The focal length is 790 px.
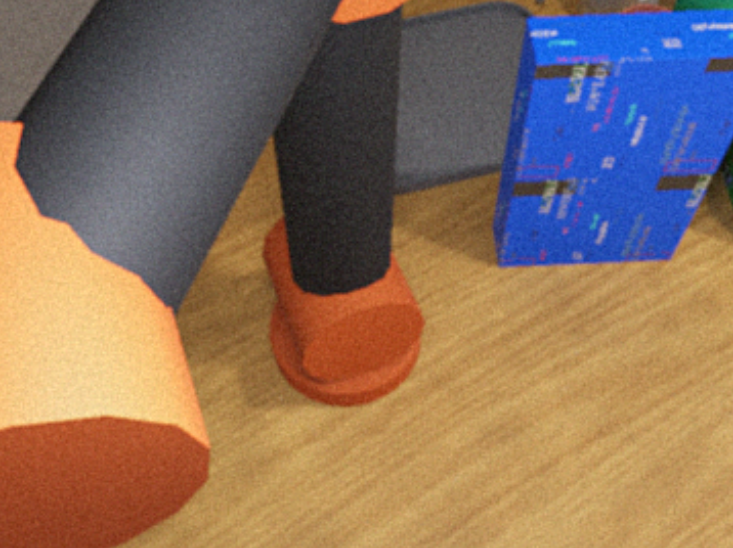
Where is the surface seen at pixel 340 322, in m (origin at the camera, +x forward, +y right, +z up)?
(0.613, -0.019, -0.038)

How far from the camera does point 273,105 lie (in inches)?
12.39

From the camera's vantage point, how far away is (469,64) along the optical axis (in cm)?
97.3

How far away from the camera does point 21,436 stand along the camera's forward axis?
0.209 meters

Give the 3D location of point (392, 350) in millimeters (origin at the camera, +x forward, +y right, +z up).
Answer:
(681, 23, -67)

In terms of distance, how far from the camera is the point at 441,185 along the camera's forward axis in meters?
0.867

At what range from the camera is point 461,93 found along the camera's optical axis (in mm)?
945

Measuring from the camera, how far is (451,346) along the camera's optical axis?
75.4cm

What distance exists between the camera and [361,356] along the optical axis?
670mm

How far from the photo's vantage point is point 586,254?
78.9cm

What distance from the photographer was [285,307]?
66.3 centimetres

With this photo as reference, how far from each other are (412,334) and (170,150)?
0.421 meters

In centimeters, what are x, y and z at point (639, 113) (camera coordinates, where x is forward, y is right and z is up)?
(63.1, 21.9, 12.8)
